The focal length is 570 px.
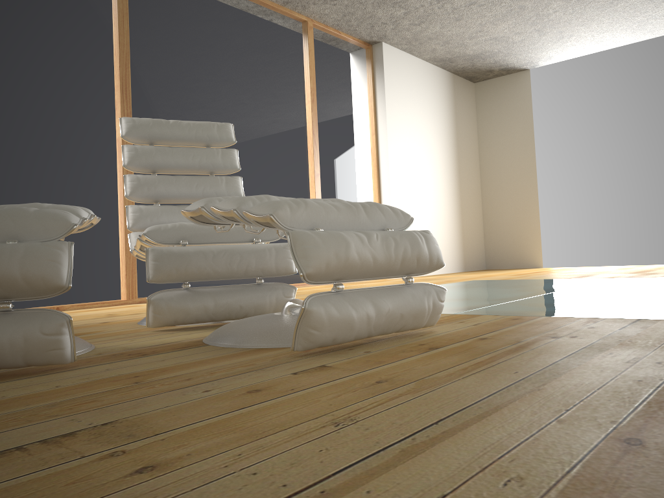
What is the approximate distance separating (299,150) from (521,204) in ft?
11.1

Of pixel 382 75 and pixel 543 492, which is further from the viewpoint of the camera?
pixel 382 75

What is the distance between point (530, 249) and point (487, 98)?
6.61ft

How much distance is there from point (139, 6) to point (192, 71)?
0.55 meters

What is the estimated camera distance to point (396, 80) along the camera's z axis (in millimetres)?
6102

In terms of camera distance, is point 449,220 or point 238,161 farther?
point 449,220

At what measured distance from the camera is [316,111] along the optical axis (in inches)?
207

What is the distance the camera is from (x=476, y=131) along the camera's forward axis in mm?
7515

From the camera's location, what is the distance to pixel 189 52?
423 cm

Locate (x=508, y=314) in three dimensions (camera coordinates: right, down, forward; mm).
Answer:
(633, 295, 2061)

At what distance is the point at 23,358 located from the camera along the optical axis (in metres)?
1.28

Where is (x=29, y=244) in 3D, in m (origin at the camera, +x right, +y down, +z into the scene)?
(-0.69, 0.03, 1.32)

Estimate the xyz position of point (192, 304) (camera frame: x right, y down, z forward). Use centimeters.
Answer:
(-50, 26, 207)

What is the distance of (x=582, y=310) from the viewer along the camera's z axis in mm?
2050

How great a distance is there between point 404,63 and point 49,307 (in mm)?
4421

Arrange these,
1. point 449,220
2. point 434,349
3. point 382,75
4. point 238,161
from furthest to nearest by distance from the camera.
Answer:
point 449,220 → point 382,75 → point 238,161 → point 434,349

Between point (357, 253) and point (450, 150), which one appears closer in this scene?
point (357, 253)

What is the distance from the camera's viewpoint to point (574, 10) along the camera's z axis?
5.38 meters

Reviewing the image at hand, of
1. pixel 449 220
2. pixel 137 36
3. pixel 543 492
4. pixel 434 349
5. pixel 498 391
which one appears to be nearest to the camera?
pixel 543 492

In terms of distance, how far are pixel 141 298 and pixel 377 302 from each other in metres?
2.68

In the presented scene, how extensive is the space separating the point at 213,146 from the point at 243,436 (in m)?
2.37

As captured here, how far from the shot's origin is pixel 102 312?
3.09 m

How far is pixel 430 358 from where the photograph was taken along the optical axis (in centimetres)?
125
